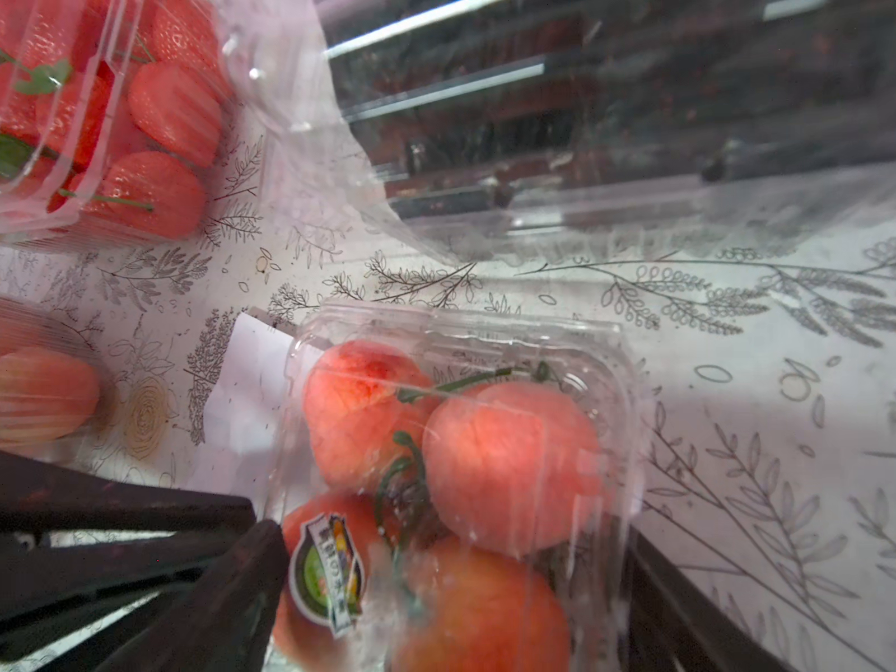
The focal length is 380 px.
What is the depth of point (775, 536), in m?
0.090
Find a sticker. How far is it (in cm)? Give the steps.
Location: (328, 565)
Opposite edges: (289, 575), (364, 575)
Size in the image = 364 - 289 = 75 px
Actual size ≈ 1.7 cm
Depth = focal length * actual size / size in the image = 380 * 1.7 / 75 = 8.6 cm
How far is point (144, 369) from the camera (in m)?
0.205
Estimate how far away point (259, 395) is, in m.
0.164
